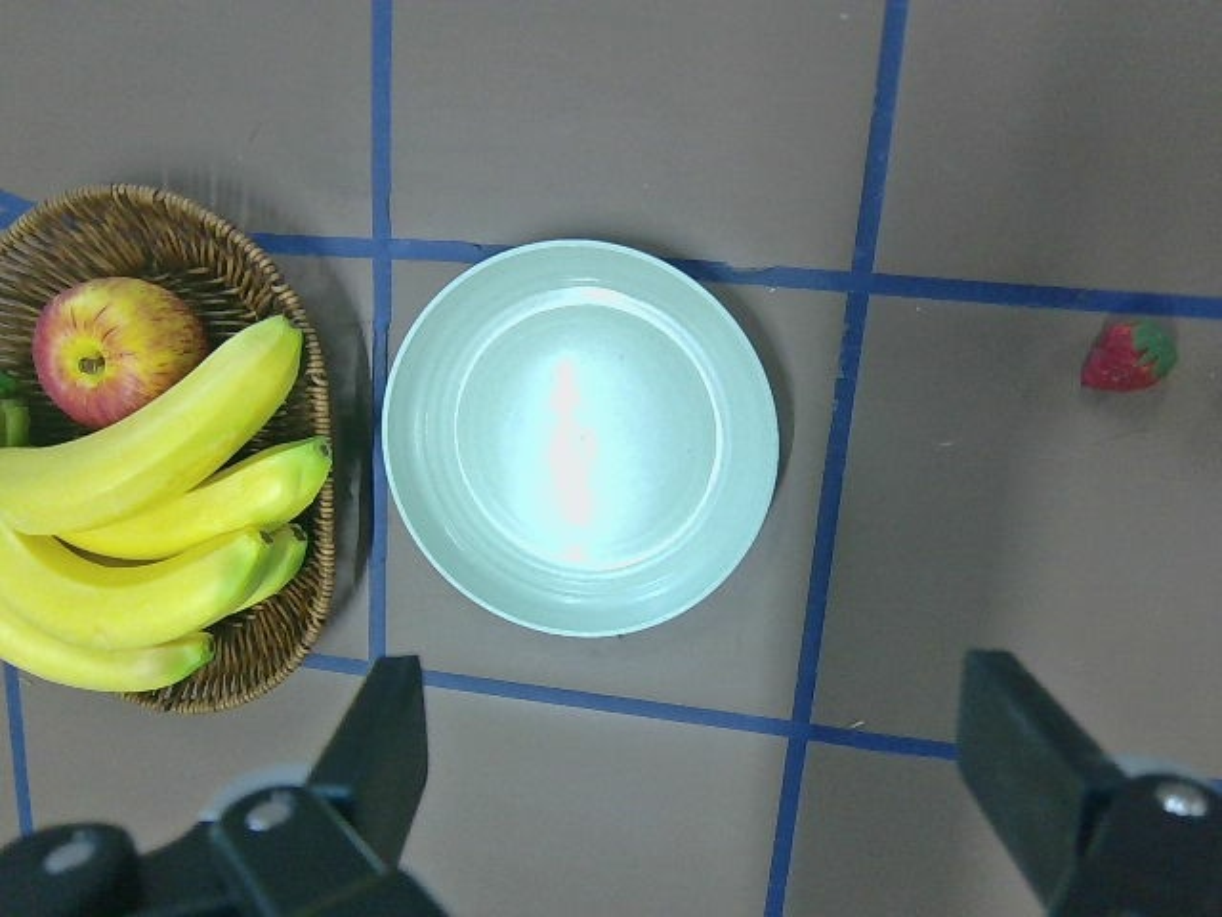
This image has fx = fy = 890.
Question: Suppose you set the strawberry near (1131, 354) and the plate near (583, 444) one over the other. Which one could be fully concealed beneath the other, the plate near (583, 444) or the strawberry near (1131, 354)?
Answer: the strawberry

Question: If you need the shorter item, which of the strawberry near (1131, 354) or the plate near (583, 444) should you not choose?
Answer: the plate

